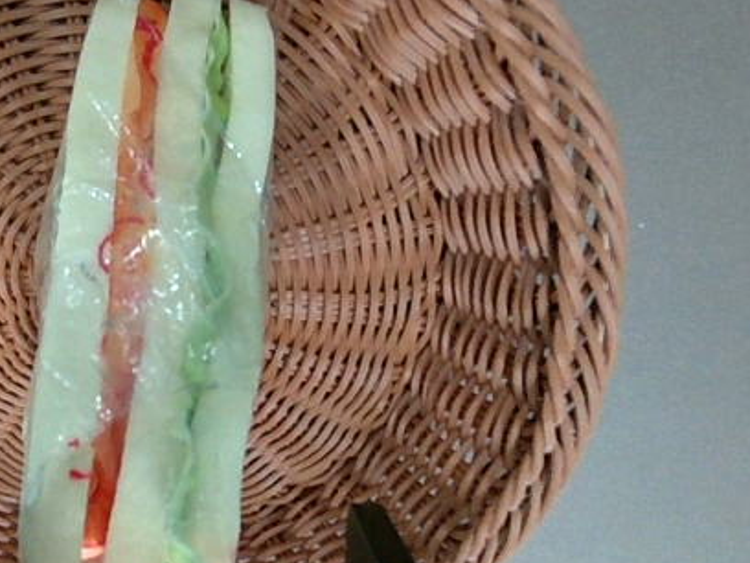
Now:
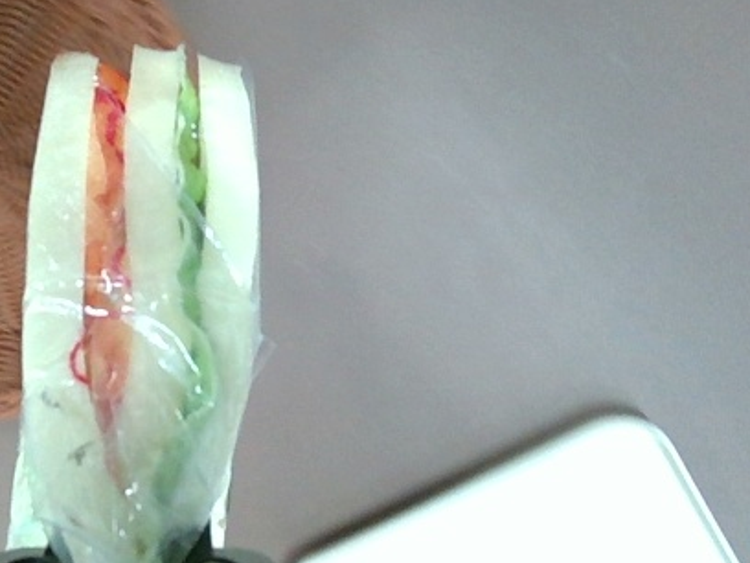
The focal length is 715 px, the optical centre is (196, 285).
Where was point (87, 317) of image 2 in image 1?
moved
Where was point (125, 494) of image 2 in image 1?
moved
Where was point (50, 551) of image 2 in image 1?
on the gripper
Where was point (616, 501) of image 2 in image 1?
out of view
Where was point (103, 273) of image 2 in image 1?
moved
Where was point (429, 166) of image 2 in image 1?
[740, 560]
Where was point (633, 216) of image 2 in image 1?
out of view
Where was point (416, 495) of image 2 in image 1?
out of view
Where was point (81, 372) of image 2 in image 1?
moved
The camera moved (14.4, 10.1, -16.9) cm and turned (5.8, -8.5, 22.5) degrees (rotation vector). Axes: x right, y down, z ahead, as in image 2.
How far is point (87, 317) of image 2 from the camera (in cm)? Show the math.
In image 1: it moved, so can't triangulate
Estimated depth ≈ 12.5 cm
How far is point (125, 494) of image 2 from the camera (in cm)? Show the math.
In image 1: it moved, so can't triangulate
Estimated depth ≈ 11.9 cm
